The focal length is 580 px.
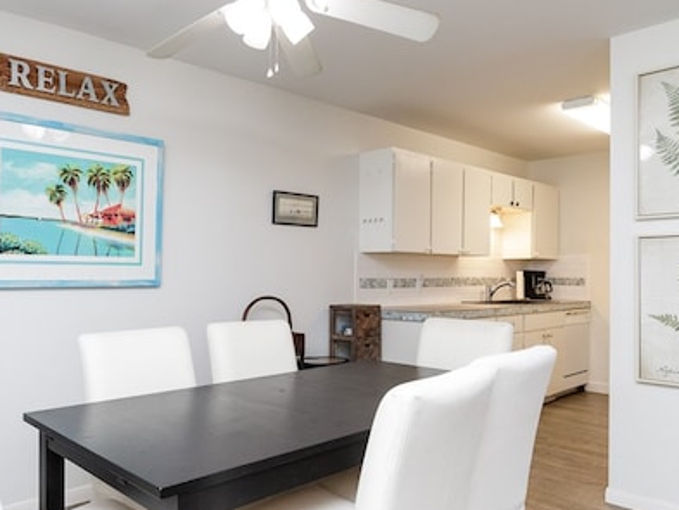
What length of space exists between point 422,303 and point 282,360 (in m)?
2.55

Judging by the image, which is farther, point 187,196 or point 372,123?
point 372,123

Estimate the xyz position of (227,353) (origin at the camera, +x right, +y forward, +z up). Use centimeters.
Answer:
(-50, 247, -43)

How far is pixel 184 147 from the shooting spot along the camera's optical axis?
10.6 feet

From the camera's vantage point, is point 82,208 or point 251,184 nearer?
point 82,208

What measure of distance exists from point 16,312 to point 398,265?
3.03 m

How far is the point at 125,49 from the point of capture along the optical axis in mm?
2983

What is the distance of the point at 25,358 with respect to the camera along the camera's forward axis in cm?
257

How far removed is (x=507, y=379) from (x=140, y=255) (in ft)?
6.90

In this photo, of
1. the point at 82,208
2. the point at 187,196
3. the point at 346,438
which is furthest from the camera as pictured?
the point at 187,196

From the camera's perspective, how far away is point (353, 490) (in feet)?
6.44

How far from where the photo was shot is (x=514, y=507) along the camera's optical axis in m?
1.91

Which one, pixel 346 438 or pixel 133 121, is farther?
pixel 133 121

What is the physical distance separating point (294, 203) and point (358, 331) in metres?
0.99

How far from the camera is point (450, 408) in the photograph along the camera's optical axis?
1.23m

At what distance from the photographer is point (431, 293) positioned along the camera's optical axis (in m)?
5.23

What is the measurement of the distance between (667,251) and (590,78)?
4.21 ft

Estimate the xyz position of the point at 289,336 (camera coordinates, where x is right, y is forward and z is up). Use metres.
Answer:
(-0.25, 2.79, -0.40)

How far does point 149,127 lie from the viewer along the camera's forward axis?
10.1 feet

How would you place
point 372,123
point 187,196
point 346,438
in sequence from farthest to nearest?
1. point 372,123
2. point 187,196
3. point 346,438

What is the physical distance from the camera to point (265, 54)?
10.4 ft

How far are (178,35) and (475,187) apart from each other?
353 cm

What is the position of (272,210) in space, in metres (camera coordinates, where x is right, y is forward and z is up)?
(-0.45, 3.75, 0.29)
